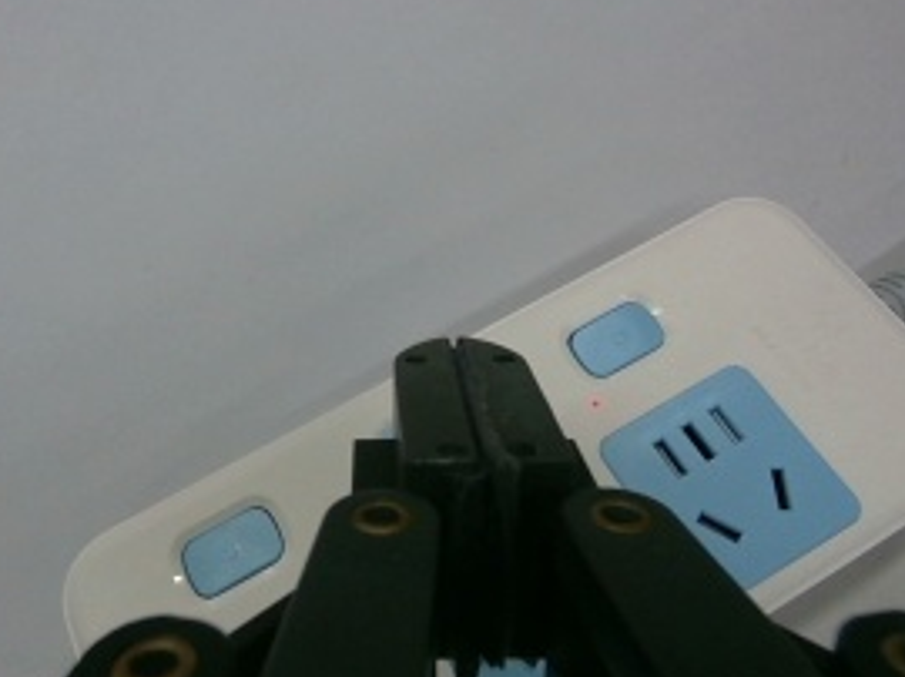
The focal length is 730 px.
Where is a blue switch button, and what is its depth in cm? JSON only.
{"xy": [618, 336], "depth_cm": 14.4}
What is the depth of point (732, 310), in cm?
14.5
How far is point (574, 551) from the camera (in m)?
0.068
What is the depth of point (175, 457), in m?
0.171
